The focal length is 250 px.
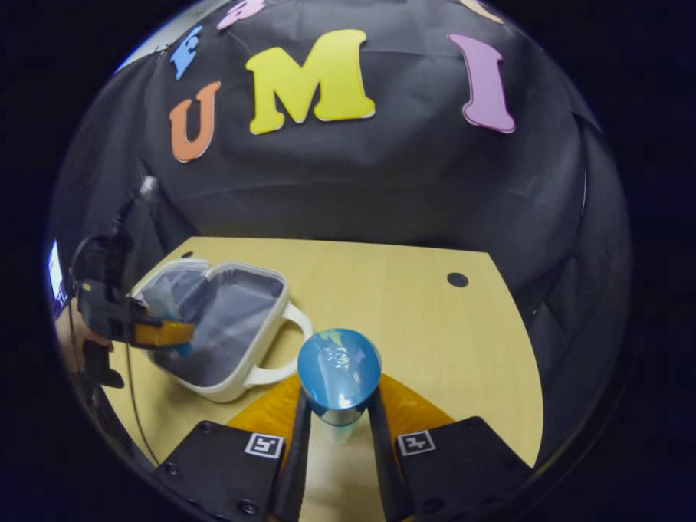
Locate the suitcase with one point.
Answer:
(276,322)

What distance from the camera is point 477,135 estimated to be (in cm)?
50.4

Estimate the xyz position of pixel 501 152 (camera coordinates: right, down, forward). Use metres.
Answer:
(0.402, -0.331, 0.512)

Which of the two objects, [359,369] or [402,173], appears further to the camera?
[402,173]

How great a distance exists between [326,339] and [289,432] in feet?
0.161

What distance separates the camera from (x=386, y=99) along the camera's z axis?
1.645 ft

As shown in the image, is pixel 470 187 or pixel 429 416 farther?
pixel 470 187

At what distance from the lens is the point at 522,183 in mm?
543

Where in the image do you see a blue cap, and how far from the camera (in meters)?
(337,365), 0.094 meters

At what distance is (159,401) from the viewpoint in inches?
10.33

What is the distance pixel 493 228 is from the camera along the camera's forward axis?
2.098 ft

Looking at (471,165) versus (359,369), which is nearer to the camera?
(359,369)

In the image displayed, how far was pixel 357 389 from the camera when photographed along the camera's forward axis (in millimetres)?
88

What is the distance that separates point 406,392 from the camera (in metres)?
0.107

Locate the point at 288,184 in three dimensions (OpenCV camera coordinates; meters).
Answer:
(-0.166, -0.253, 0.682)

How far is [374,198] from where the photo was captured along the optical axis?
67.1 centimetres

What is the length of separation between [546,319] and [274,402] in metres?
1.058

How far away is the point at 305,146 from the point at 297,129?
0.062 meters

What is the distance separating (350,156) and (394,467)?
26.69 inches
